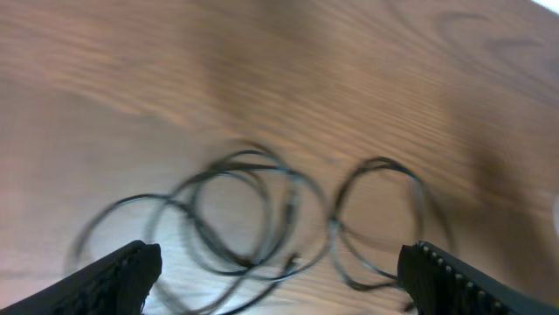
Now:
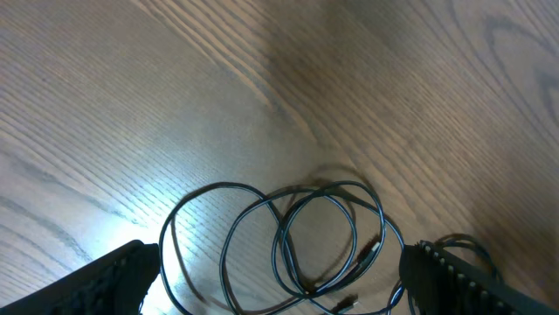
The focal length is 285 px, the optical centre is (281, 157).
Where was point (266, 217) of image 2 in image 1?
[177, 215]
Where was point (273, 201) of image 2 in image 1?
[177, 198]
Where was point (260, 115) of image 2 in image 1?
[130, 124]
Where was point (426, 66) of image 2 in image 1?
[272, 22]
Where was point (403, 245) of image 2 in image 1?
[320, 189]
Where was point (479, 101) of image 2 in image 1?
[336, 35]
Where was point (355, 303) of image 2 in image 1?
[296, 260]
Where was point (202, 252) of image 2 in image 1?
hidden
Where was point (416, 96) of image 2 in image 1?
[274, 52]
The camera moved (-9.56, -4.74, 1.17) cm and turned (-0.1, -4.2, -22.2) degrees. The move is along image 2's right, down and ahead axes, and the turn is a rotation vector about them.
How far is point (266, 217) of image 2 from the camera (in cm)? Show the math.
Same point in image 1: (177, 215)
Lens distortion: small
Without the rotation = (177, 215) rotated by (0.1, 4.2, 22.2) degrees = (186, 174)
Disparity in x = 186 − 266 = -80 px
Pixels from centre = 186 − 281 = -95 px
Depth = (focal length × move right − pixels from centre × move ahead) ÷ disparity = (285 × (-9.56) − (-95) × 1.17) ÷ (-80) = (-2724.6 − (-111.15)) ÷ (-80) = -2613.45 ÷ (-80) = 32.7 cm
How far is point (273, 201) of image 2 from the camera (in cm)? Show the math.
Same point in image 1: (177, 198)
Lens distortion: small
Without the rotation = (177, 198) rotated by (0.1, 4.2, 22.2) degrees = (192, 159)
Disparity in x = 192 − 273 = -81 px
Pixels from centre = 192 − 281 = -89 px
Depth = (focal length × move right − pixels from centre × move ahead) ÷ disparity = (285 × (-9.56) − (-89) × 1.17) ÷ (-81) = (-2724.6 − (-104.13)) ÷ (-81) = -2620.47 ÷ (-81) = 32.4 cm
